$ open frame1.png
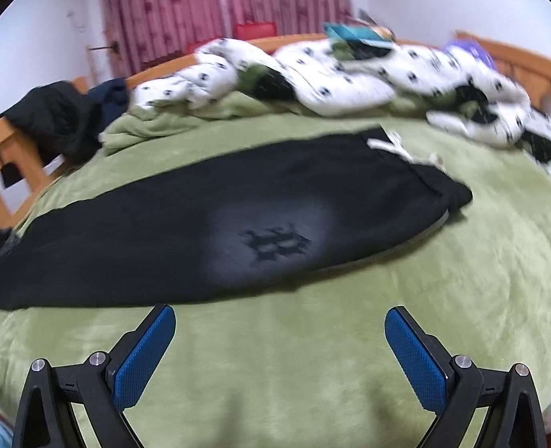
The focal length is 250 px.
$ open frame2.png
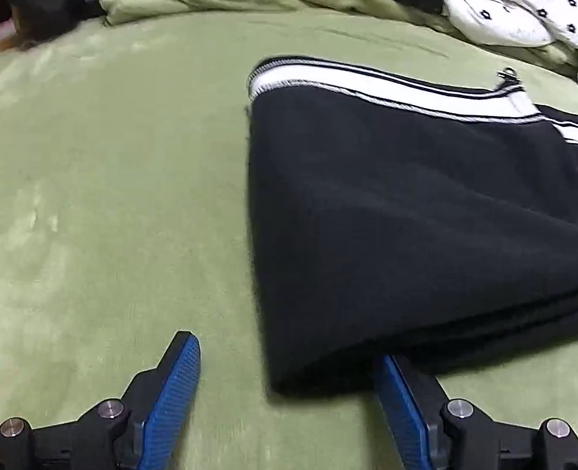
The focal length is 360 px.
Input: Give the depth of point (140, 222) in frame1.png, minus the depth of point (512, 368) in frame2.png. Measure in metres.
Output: 0.216 m.
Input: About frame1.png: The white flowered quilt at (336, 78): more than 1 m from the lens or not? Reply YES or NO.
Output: NO.
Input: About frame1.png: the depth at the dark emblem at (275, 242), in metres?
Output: 0.265 m.
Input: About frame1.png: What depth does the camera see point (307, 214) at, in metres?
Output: 0.289 m.
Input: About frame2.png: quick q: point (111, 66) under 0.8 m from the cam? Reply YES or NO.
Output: YES.
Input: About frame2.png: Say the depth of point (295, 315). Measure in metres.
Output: 0.116 m.
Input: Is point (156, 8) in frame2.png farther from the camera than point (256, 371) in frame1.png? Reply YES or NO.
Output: YES.
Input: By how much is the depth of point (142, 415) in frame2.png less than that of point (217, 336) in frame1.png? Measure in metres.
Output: 0.138 m.
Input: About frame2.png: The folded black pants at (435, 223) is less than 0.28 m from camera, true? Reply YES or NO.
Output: YES.
